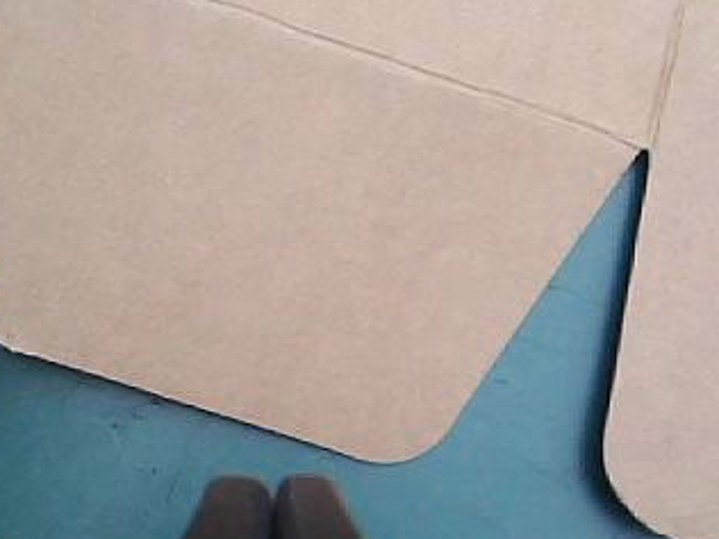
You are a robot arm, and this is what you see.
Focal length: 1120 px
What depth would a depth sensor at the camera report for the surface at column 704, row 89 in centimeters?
30.7
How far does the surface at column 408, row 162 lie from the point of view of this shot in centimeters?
28.5
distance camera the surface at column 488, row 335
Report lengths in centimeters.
28.6
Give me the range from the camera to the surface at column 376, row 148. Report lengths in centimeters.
28.4
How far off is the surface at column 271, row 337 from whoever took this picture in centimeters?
27.9
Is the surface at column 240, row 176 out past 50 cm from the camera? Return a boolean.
false
